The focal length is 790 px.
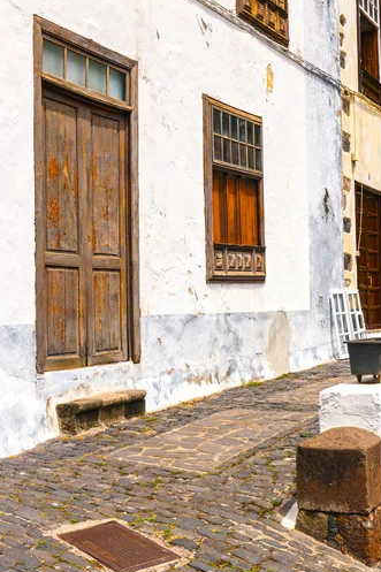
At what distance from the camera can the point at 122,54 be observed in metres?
7.12

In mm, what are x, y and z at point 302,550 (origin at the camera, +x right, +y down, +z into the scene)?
(588, 1395, 4140)

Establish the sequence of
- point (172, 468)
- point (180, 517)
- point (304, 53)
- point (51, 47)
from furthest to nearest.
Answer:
1. point (304, 53)
2. point (51, 47)
3. point (172, 468)
4. point (180, 517)

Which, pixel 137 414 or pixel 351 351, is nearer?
pixel 351 351

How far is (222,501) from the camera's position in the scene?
15.3ft

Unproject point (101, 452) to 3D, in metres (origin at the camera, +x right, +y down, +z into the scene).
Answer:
(-0.64, 1.20, 5.70)

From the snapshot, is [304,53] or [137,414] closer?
[137,414]

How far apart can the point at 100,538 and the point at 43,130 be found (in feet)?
11.4

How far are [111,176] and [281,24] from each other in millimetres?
4293

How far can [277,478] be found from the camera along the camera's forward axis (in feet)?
16.7

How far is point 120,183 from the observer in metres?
7.18

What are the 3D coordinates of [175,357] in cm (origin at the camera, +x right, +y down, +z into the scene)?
(-15, 70, 769)

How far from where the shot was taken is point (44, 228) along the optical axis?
623 cm

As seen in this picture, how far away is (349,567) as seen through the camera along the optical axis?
13.4ft

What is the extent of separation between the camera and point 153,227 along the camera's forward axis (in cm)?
750

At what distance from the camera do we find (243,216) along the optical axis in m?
9.13

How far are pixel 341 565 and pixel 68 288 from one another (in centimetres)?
335

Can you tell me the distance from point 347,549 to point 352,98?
9.16m

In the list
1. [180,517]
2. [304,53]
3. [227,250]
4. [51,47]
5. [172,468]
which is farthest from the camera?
[304,53]

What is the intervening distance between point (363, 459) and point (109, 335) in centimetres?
325

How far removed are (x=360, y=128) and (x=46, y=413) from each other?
27.2ft

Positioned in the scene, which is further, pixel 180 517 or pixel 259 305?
pixel 259 305

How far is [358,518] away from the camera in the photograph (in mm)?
4239
